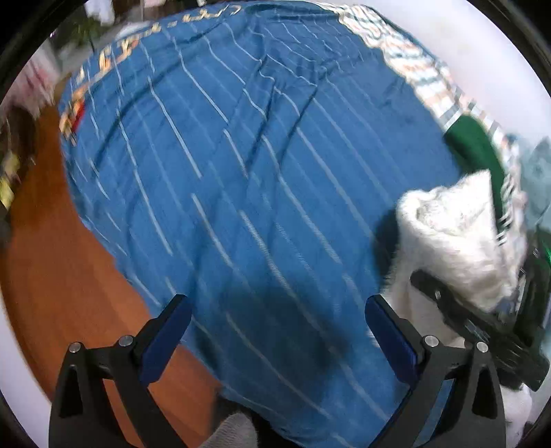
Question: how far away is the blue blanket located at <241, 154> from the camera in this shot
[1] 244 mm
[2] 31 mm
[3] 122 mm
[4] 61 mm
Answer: 1

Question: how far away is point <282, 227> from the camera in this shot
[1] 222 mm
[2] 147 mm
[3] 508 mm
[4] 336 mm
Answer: 1

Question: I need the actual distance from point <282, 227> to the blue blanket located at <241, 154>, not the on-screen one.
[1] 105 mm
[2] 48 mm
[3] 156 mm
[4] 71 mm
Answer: 1

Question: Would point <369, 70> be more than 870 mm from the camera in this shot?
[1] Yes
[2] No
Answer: 2

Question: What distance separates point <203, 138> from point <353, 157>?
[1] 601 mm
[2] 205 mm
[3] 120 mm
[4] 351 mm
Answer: 2

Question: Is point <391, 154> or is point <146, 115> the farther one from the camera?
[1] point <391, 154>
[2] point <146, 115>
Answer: 1

